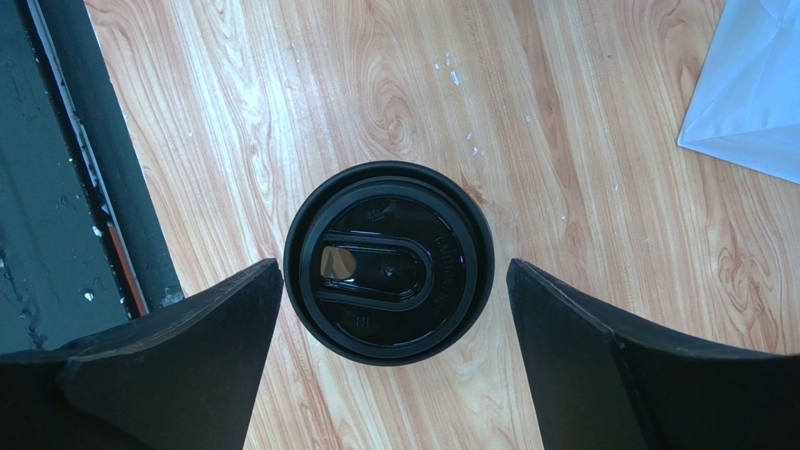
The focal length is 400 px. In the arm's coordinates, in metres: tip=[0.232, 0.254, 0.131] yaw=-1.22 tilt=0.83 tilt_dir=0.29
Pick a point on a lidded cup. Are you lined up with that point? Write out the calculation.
Lidded cup: pixel (388, 275)
Where the gripper would land, going straight down: (391, 263)
Gap right in the picture ≈ -0.001 m
Gap up in the picture ≈ -0.005 m
Picture right, in the arm's axes = (cos(yaw), sin(yaw)) = (cos(-1.22), sin(-1.22)) = (0.344, -0.939)
Picture up, in the arm's axes = (-sin(yaw), cos(yaw)) = (0.939, 0.344)
Move = gap right × picture right + gap up × picture up = -0.001 × (0.344, -0.939) + (-0.005) × (0.939, 0.344) = (-0.005, -0.001) m
Target = tip + move = (0.232, 0.254) + (-0.005, -0.001) = (0.227, 0.253) m
Distance to move = √((-0.005)² + (-0.001)²) = 0.005 m
Lined up (within 0.02 m)? 0.005 < 0.02, so yes
